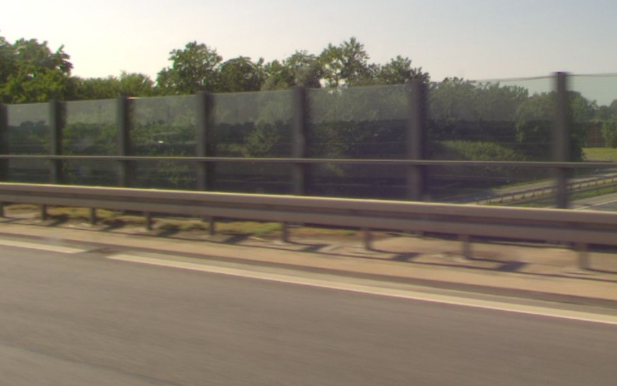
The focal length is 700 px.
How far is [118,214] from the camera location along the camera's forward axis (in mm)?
12841

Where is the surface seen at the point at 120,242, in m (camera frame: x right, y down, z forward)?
(-2.57, 0.64, 10.28)

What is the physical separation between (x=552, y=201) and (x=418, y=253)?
1.75 meters

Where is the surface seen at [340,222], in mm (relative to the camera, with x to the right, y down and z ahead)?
(404, 335, 8389)

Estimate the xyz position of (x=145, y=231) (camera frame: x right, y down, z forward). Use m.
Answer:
(-2.39, 0.53, 10.98)

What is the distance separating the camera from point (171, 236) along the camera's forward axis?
1037cm

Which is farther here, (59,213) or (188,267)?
(59,213)

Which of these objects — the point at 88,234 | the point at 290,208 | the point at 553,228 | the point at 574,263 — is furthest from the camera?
the point at 88,234

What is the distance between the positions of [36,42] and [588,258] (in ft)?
278

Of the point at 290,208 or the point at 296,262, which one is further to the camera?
the point at 290,208

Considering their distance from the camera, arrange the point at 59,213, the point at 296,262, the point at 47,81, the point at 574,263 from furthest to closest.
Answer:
the point at 47,81 > the point at 59,213 > the point at 296,262 > the point at 574,263

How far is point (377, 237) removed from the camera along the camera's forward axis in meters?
9.29

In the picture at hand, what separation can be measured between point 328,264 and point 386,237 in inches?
58.2

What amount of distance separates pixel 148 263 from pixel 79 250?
5.35 ft

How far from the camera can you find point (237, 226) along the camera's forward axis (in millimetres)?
10480

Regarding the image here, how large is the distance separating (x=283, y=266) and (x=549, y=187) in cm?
329

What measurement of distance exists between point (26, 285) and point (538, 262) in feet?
17.9

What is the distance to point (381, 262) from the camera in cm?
796

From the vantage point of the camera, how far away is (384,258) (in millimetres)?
8252

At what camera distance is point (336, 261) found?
821cm

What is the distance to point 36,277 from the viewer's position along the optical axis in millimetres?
8273

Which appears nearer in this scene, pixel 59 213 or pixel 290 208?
pixel 290 208

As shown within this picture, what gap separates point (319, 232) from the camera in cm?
986
